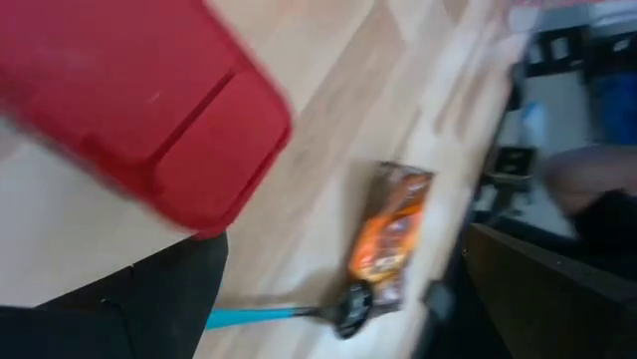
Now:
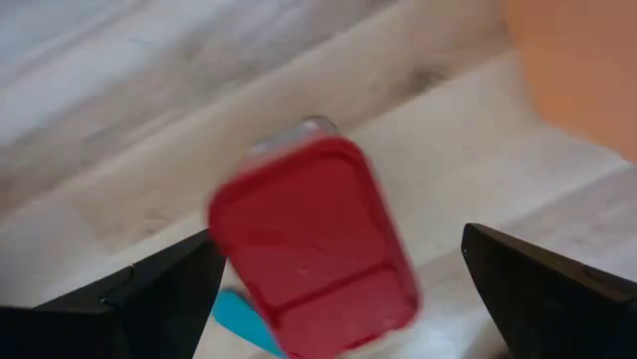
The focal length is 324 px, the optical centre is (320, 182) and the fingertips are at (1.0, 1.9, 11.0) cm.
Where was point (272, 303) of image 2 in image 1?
[140, 157]
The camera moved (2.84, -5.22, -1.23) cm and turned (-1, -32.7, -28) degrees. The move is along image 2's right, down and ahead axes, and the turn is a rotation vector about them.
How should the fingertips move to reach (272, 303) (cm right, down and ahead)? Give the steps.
In image 1: (140, 157)
Lens distortion: small
With the camera's turn undone = (140, 157) rotated by (1, 32.7, 28) degrees = (364, 124)
Disparity in y = 124 - 303 = -179 px
Pixels from centre = 124 - 182 = -58 px
Depth = (focal length * move down - pixels from centre * move ahead) / disparity = (324 * (-5.22) - (-58) * (-1.23)) / (-179) = (-1691.28 - 71.34) / (-179) = -1762.62 / (-179) = 9.8 cm
Right of the camera = (x - centre x) * depth / focal length = (272 - 320) * 9.8 / 324 = -1.5 cm
Down from the camera = (y - centre y) * depth / focal length = (303 - 182) * 9.8 / 324 = 3.7 cm
Offset = (right, down, depth) - fingertips = (-1.5, 3.7, 9.8) - (1.0, 1.9, 11.0) = (-2.5, 1.8, -1.2) cm
Would the fingertips close on that exact spot? maybe
